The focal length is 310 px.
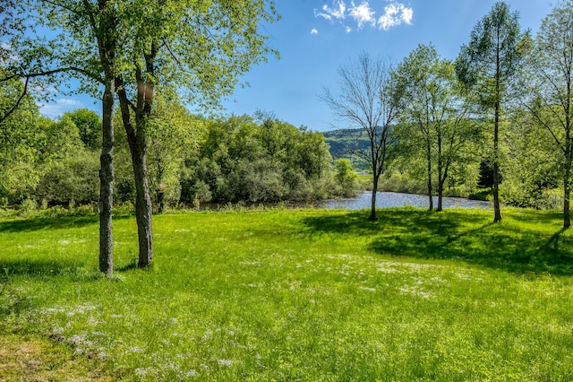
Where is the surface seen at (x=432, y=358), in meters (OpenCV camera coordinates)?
(3.54, 4.04, 7.46)

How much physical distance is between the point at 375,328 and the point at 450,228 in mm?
25929

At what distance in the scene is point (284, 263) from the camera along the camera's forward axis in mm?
18547

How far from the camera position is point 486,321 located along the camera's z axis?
10508mm

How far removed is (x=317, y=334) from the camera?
28.2ft

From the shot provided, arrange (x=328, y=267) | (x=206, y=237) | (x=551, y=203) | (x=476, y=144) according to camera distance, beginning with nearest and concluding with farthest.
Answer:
1. (x=328, y=267)
2. (x=206, y=237)
3. (x=476, y=144)
4. (x=551, y=203)

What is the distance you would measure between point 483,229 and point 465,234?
2973mm

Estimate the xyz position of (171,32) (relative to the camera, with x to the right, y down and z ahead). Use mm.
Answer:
(-4399, -6042, 11805)

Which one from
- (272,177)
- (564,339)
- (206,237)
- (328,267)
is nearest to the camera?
(564,339)

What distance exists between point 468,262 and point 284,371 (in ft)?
64.7

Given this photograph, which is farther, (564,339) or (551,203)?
(551,203)

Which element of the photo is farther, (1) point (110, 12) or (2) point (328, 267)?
(2) point (328, 267)

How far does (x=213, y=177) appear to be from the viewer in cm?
7869

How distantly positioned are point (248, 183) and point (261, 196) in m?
4.51

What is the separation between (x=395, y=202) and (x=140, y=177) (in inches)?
2816

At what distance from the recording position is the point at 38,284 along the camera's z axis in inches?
430

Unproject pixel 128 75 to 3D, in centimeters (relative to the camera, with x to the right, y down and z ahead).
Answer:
(-648, -472, 1266)

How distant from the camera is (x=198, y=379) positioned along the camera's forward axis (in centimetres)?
599

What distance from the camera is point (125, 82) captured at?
45.8 feet

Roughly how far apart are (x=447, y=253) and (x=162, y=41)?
23630 millimetres

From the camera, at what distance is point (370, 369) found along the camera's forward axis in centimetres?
682

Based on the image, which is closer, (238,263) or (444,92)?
(238,263)

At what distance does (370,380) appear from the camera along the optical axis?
21.2 feet
